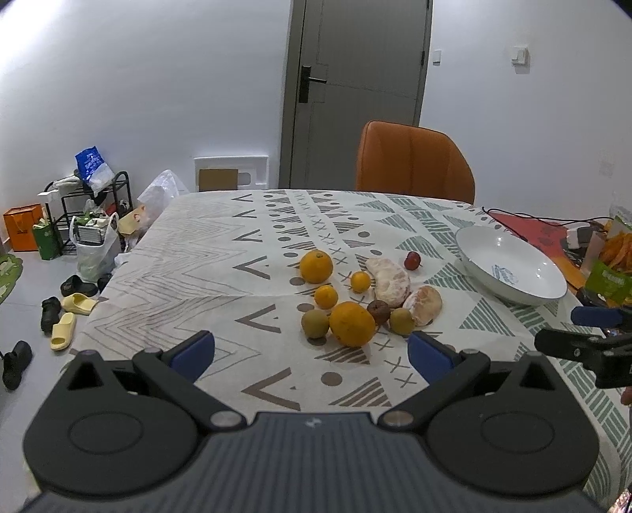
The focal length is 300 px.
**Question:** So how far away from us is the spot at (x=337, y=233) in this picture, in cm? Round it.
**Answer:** 45 cm

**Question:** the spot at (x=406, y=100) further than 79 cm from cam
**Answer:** Yes

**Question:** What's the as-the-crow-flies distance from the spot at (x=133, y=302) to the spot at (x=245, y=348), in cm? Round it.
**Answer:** 14 cm

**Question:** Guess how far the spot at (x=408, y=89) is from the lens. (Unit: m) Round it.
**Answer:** 1.58 m

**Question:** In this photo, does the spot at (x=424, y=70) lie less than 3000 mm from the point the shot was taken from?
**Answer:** Yes

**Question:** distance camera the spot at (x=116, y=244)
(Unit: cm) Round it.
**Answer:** 142 cm

